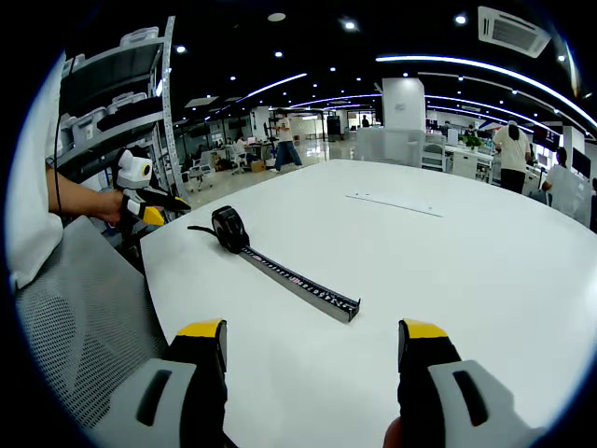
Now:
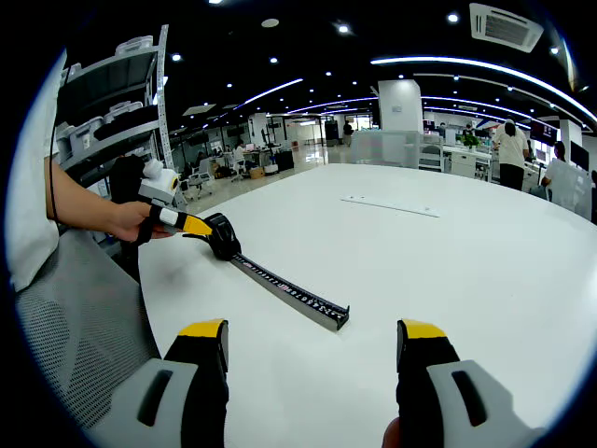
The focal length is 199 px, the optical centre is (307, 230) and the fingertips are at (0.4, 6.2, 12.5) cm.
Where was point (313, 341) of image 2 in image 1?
[321, 334]
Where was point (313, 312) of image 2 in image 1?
[325, 304]
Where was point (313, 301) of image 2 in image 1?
[325, 294]
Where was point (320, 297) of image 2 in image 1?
[331, 290]
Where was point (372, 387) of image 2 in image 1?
[372, 387]
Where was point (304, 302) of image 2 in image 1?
[316, 295]
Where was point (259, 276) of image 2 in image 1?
[270, 269]
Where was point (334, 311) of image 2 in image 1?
[345, 304]
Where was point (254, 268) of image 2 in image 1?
[263, 261]
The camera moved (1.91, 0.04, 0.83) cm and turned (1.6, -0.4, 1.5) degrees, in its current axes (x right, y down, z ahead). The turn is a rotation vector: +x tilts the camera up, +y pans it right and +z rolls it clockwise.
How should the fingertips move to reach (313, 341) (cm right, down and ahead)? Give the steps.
In image 1: (321, 334)
Lens distortion: too large to triangulate
Depth by eye ≈ 20.2 cm
Right of the camera ≈ 0.7 cm
Down from the camera ≈ 12.6 cm
From the fingertips = (right, down, depth) − fingertips = (0.7, 12.6, 20.2) − (0.4, 6.2, 12.5) = (0.3, 6.4, 7.7) cm
Between the fingers? no
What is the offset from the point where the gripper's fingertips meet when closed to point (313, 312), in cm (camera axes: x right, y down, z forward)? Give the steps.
In image 1: (325, 304)
Lens distortion: small
With the camera's turn undone = (325, 304) rotated by (-1.6, 0.4, -1.5) degrees = (329, 310)
Shift in x = 329 − 313 = 16 px
Pixels from centre = 329 − 307 = 22 px
Depth = (focal length × move right − pixels from centre × move ahead) / shift = (199 × 1.91 − 22 × 0.83) / 16 = (380.09 − 18.26) / 16 = 361.83 / 16 = 22.6 cm
Right of the camera ≈ 0.8 cm
Down from the camera ≈ 9.9 cm
From the fingertips = (right, down, depth) − fingertips = (0.8, 9.9, 22.6) − (0.4, 6.2, 12.5) = (0.4, 3.7, 10.1) cm
Between the fingers? no
